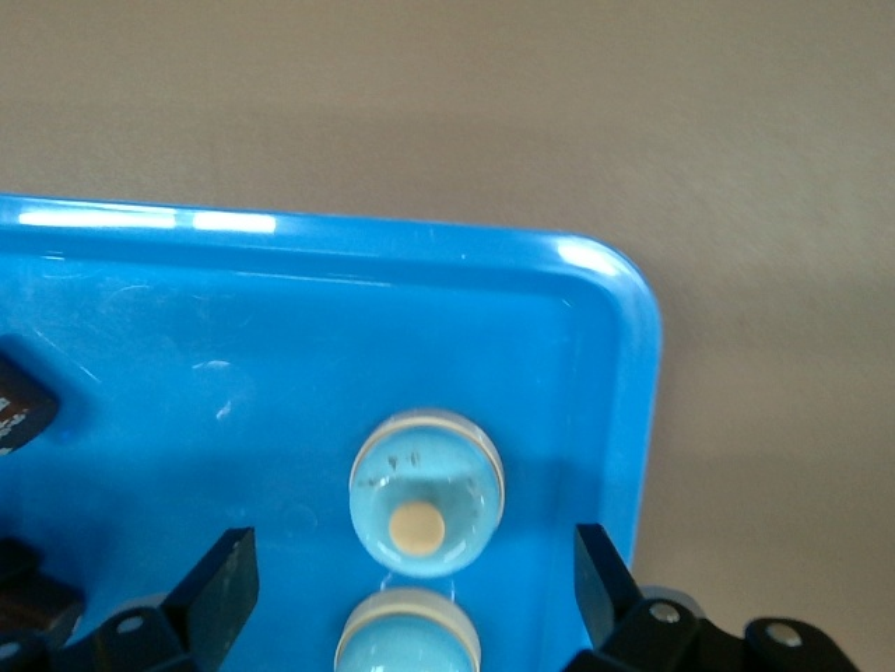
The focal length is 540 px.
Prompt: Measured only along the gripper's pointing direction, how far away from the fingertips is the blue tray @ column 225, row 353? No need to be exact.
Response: Around 7 centimetres to go.

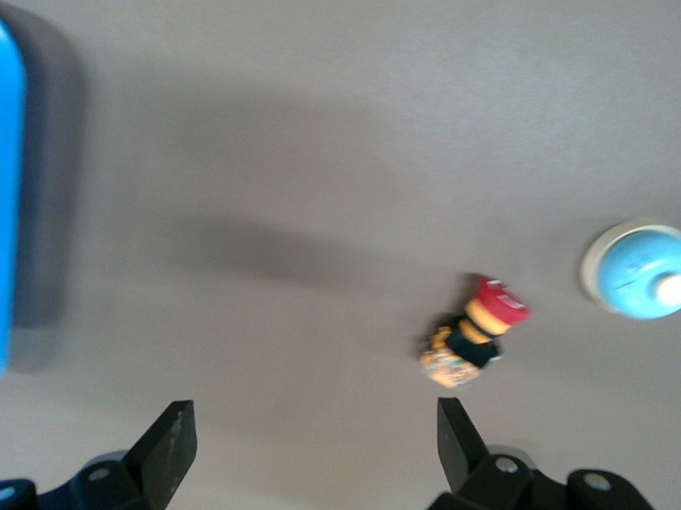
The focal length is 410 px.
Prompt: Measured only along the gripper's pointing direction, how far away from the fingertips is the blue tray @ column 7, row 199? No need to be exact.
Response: Around 9 centimetres to go.

